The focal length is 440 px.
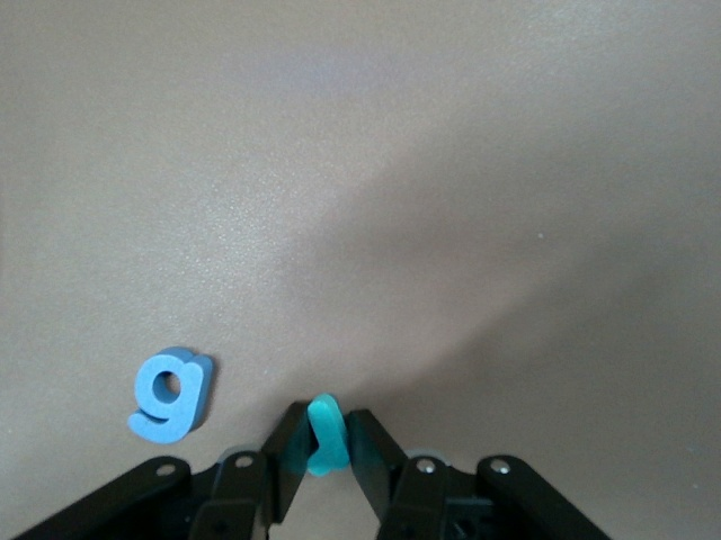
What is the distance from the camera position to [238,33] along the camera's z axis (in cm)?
14.8

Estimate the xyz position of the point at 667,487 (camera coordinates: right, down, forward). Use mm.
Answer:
(105, 75, 149)

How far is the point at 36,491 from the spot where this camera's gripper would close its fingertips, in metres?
0.12

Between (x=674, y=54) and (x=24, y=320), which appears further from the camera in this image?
(x=24, y=320)

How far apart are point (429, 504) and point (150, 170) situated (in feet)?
0.45

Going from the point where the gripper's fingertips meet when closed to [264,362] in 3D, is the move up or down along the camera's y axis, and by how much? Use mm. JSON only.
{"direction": "up", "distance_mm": 27}

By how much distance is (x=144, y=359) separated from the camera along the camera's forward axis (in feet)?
0.52

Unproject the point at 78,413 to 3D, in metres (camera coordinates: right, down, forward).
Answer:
(-0.108, 0.054, 0.163)

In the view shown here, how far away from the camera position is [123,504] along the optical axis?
0.317 feet

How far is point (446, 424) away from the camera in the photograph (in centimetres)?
15.3

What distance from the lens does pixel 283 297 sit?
0.15 metres

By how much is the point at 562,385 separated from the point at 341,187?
4.01 inches

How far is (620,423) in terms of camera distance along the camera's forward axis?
0.15m

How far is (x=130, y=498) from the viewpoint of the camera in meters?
0.10

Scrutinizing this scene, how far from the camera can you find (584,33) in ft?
0.46

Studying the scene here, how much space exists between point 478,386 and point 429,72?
108 millimetres

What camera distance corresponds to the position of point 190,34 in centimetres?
14.9

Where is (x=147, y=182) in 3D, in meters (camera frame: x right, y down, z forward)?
(-0.077, -0.032, 0.154)

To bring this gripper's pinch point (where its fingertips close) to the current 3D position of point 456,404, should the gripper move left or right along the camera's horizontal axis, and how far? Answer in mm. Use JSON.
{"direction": "right", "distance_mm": 44}

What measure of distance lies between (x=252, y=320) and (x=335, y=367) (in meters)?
0.03

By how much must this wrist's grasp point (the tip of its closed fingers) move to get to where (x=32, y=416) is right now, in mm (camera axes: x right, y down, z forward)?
(-116, -4, 1)

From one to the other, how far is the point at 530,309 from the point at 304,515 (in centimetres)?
11.1

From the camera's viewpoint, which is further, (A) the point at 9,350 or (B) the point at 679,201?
(A) the point at 9,350

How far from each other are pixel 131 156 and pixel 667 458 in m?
0.21
